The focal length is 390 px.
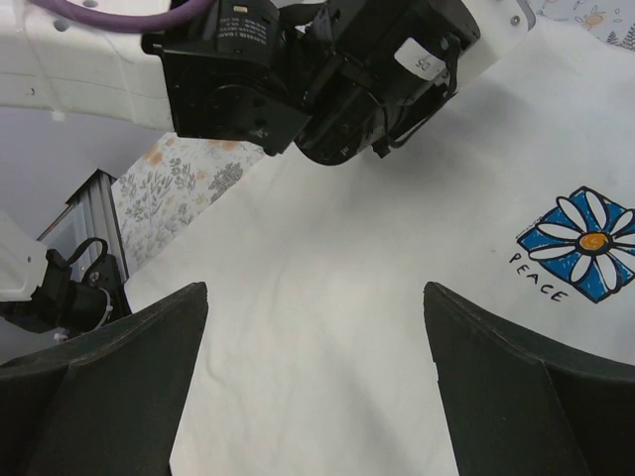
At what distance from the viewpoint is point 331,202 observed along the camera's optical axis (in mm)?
423

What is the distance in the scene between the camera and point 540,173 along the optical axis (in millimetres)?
326

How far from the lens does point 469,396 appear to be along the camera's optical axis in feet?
0.342

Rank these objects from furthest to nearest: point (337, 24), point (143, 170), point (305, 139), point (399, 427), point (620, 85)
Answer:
point (143, 170), point (620, 85), point (399, 427), point (305, 139), point (337, 24)

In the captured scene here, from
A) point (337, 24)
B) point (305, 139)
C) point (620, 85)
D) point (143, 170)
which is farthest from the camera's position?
point (143, 170)

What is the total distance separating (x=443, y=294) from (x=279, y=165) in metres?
0.389

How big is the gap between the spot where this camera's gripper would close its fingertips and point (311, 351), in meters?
0.228

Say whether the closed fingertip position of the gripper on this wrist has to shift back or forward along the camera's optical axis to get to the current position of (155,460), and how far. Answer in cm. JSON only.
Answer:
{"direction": "back", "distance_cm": 4.6}

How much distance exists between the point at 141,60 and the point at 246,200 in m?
0.305

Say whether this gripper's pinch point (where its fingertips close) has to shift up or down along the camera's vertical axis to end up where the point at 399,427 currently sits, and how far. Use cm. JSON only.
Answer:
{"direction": "down", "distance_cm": 12.4}

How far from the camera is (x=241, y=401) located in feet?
1.235

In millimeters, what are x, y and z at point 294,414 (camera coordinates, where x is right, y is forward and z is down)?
(-21, 345, 152)

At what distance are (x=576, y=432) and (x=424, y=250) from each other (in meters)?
0.294

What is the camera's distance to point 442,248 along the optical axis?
341mm

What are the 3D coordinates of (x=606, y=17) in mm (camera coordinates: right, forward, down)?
(268, 358, -209)

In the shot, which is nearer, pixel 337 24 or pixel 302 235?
pixel 337 24

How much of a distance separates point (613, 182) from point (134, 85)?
337 millimetres

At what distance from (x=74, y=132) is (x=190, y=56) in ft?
2.011

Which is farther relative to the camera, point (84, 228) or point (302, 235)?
point (84, 228)

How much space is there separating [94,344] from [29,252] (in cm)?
41.8

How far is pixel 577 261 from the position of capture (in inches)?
11.18

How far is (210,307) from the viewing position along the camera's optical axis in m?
0.448

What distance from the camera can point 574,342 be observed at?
0.264 m

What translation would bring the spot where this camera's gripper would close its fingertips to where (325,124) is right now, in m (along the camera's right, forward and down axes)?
(0.006, 0.093, -0.093)

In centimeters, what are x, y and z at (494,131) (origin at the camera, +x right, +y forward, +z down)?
(16.6, 36.3, -10.4)

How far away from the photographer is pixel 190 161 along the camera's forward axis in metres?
0.600
